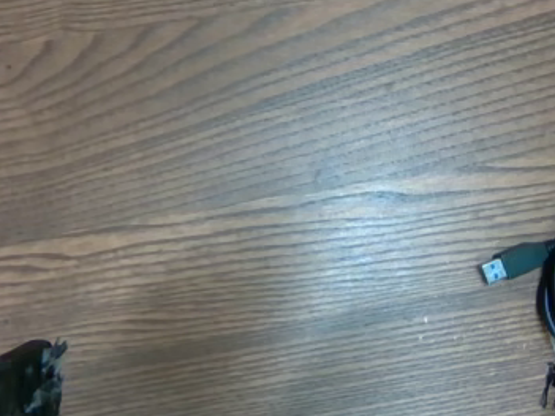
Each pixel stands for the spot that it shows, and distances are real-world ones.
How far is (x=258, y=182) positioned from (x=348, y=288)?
0.081m

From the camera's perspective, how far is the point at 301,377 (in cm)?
29.1

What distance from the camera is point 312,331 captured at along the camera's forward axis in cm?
29.4

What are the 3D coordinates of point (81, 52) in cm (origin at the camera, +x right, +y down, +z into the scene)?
(-11.9, -9.5, 31.9)

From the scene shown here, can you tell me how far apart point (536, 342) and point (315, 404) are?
0.436 feet

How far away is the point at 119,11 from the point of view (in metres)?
0.322

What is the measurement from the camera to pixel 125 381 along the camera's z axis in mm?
293

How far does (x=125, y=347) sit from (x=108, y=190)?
0.294ft

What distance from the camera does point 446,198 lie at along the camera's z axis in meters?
0.302

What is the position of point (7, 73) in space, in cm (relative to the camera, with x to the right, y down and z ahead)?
(-16.2, -8.1, 31.8)

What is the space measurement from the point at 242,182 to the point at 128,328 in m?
0.104

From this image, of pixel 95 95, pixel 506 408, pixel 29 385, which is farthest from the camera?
pixel 95 95

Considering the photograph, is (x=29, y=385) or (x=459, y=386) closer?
(x=29, y=385)

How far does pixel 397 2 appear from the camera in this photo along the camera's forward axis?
0.319m

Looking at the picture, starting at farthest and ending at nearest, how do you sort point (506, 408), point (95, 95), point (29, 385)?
point (95, 95)
point (506, 408)
point (29, 385)

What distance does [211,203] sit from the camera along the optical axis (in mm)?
305

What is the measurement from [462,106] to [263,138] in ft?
0.409

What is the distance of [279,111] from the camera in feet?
1.021

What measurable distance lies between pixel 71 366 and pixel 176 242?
0.087 meters

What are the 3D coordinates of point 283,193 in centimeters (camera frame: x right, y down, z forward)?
(0.4, -0.9, 30.5)

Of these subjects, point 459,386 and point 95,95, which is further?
point 95,95

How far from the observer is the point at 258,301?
297 mm
